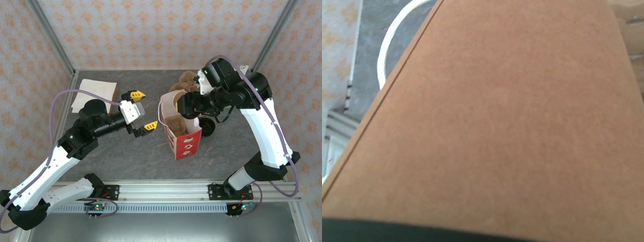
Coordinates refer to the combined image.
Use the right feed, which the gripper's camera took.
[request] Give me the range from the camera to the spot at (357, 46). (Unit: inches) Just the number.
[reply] 28.1
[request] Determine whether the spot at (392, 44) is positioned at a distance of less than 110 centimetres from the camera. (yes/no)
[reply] yes
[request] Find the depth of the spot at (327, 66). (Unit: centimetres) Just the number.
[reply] 75.6
